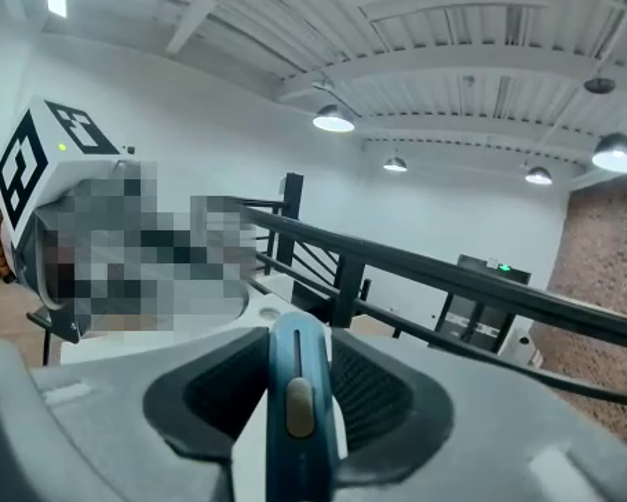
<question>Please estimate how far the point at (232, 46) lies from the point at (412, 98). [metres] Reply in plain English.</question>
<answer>Straight-line distance, the point at (232, 46) to the point at (412, 98): 3.05 meters.</answer>
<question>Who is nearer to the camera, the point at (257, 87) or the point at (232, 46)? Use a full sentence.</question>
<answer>Looking at the point at (257, 87) and the point at (232, 46), what sits nearer the lens is the point at (232, 46).</answer>
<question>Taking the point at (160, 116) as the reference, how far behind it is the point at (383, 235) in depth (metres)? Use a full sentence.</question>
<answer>Measured from the camera, the point at (383, 235) sits behind the point at (160, 116) by 3.65 meters.</answer>
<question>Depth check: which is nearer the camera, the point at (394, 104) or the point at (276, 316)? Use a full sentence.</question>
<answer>Comparing how far the point at (394, 104) and the point at (276, 316) are from the camera, the nearer is the point at (276, 316).</answer>
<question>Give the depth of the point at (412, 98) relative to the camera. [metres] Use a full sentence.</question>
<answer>The camera sees the point at (412, 98) at a depth of 2.87 meters.</answer>
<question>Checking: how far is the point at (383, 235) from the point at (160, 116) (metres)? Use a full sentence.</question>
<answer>distance from the point at (383, 235) to the point at (160, 116) is roughly 5.53 meters</answer>
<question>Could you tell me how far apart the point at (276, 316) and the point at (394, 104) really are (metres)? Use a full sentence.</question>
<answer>As the crow flies, the point at (276, 316) to the point at (394, 104) is 4.25 meters.</answer>
